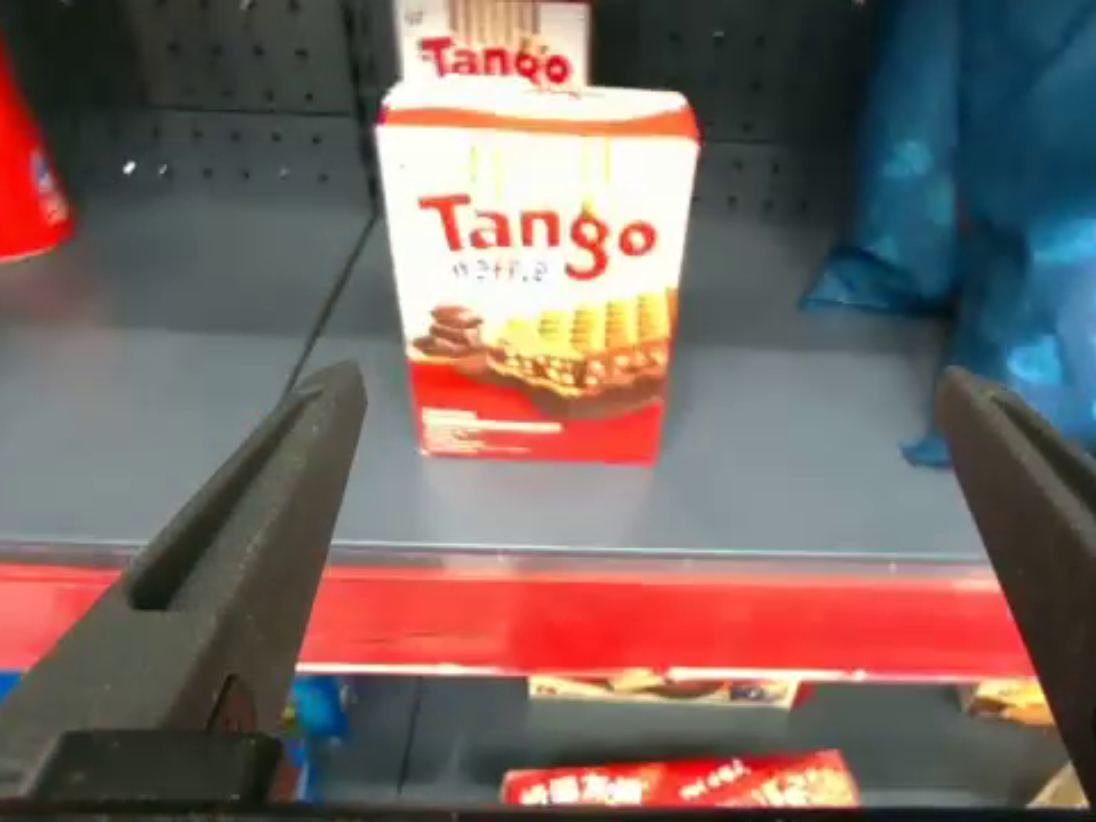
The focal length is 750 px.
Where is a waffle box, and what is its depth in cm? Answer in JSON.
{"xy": [537, 179], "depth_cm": 25.4}
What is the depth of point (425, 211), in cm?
25.7
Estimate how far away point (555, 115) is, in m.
0.250
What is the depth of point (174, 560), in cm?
8.1
